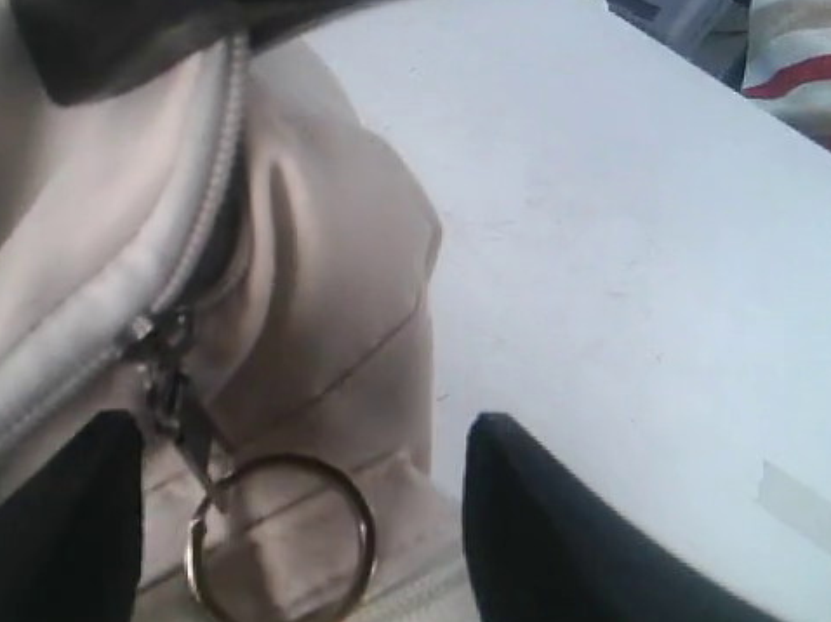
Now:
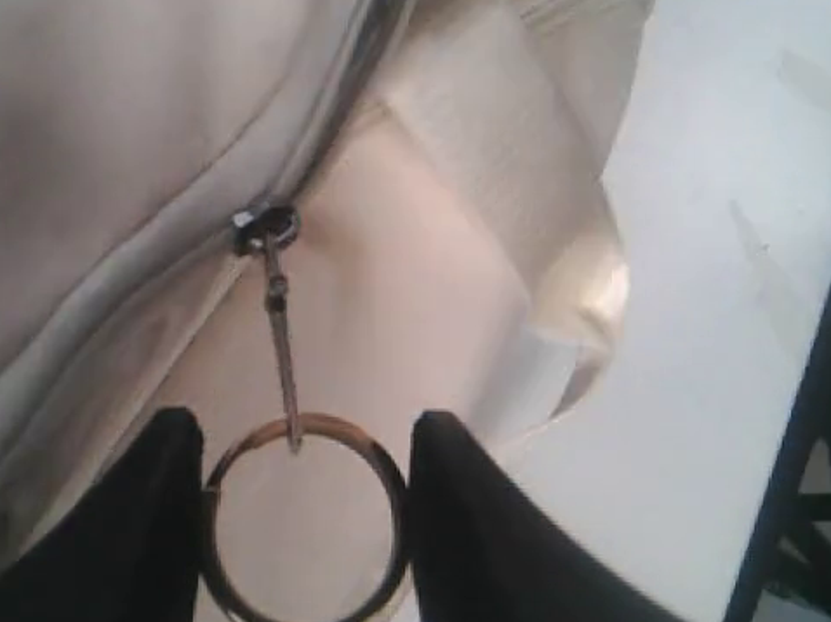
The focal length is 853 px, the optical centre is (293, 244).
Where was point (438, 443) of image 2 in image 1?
on the gripper
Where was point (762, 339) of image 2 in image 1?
out of view
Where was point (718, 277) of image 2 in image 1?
out of view
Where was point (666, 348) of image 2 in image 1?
out of view
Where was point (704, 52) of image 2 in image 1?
[660, 465]
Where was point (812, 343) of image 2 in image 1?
out of view
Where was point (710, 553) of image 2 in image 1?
out of view
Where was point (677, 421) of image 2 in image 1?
out of view
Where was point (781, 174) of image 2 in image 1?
out of view
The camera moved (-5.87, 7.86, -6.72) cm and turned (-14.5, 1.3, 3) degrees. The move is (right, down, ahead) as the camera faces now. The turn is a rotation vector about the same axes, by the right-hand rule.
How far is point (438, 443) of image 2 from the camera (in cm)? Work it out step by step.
Same point in image 1: it moves with the camera, so can't triangulate
Depth by eye ≈ 9.9 cm
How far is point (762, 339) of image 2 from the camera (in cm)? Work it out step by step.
Same point in image 1: out of view, so can't triangulate
Depth by eye ≈ 33.7 cm
